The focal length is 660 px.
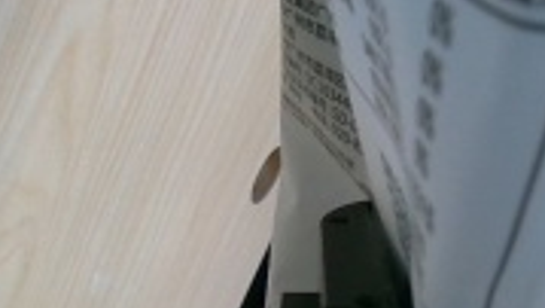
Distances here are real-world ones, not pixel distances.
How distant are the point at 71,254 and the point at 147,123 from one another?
0.071 meters

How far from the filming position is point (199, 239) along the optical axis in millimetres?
445

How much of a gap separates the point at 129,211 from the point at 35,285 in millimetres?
64

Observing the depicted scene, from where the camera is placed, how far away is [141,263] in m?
0.382

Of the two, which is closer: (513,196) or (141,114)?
(513,196)

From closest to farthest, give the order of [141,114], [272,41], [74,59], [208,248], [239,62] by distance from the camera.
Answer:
[74,59]
[141,114]
[239,62]
[272,41]
[208,248]

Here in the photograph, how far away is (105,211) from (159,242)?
7.4cm

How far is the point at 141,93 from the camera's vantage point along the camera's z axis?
1.015 feet

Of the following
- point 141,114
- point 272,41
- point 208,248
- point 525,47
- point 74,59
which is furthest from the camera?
point 208,248

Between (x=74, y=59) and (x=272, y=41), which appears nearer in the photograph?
(x=74, y=59)

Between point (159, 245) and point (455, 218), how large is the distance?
13.74 inches

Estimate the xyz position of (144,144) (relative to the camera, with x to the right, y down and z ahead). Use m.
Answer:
(-0.062, -0.004, 0.332)

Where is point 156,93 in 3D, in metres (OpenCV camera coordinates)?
(-0.054, -0.028, 0.322)

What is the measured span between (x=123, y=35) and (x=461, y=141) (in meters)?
0.242

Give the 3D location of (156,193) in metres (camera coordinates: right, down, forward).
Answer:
(-0.062, 0.022, 0.364)

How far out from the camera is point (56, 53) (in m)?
0.249

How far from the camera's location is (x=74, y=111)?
0.271 metres

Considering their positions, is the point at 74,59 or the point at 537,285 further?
the point at 74,59

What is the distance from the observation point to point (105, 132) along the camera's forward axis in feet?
0.972

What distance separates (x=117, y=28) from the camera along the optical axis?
0.903ft

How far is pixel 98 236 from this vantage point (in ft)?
1.081

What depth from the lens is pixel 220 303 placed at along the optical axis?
543 millimetres

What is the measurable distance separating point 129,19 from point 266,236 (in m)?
0.326
